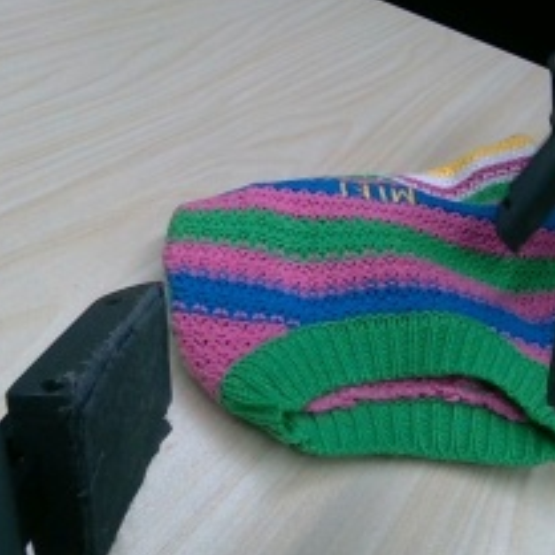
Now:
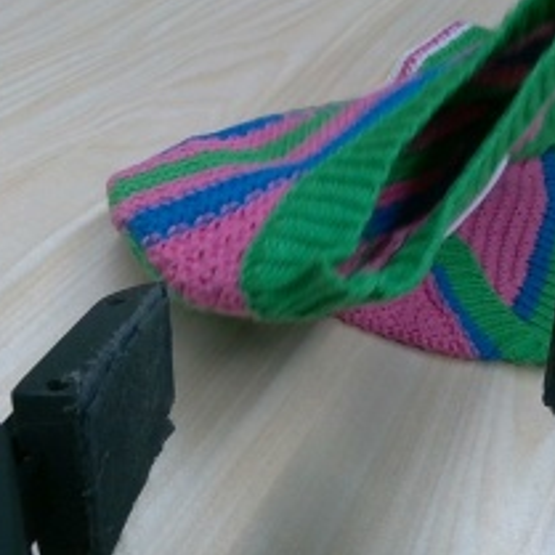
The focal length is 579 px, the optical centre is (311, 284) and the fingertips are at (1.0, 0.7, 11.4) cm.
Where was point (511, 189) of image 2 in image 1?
[550, 267]
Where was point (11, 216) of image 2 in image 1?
[114, 247]
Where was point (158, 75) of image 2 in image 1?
[239, 136]
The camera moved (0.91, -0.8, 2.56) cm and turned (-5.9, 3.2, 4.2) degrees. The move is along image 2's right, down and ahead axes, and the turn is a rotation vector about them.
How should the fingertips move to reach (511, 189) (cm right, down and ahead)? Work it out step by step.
Same point in image 1: (550, 267)
Lens distortion: small
With the camera's turn undone = (550, 267) rotated by (5.9, -3.2, -4.2) degrees = (511, 192)
Parallax in y = 192 − 189 = 3 px, too small to triangulate
Depth by eye ≈ 23.1 cm
Right of the camera = (x − centre x) × depth / focal length = (511 − 311) × 23.1 / 579 = 8.0 cm
Down from the camera = (y − centre y) × depth / focal length = (189 − 284) × 23.1 / 579 = -3.8 cm
Offset = (right, down, depth) − fingertips = (8.0, -3.8, 23.1) − (1.0, 0.7, 11.4) = (7.0, -4.5, 11.7) cm
Between the fingers? no
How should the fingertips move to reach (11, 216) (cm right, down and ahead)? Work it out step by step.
Same point in image 1: (114, 247)
Lens distortion: small
With the camera's turn undone = (114, 247) rotated by (5.9, -3.2, -4.2) degrees = (70, 201)
Parallax in x = 70 − 11 = 59 px
Pixels from centre = 70 − 311 = -241 px
Depth = (focal length × move right − pixels from centre × move ahead) / parallax = (579 × 0.91 − (-241) × 2.56) / 59 = (526.89 − (-616.96)) / 59 = 1143.85 / 59 = 19.4 cm
Right of the camera = (x − centre x) × depth / focal length = (11 − 311) × 19.4 / 579 = -10.1 cm
Down from the camera = (y − centre y) × depth / focal length = (216 − 284) × 19.4 / 579 = -2.3 cm
Offset = (right, down, depth) − fingertips = (-10.1, -2.3, 19.4) − (1.0, 0.7, 11.4) = (-11.1, -3.0, 8.0) cm
Between the fingers? no
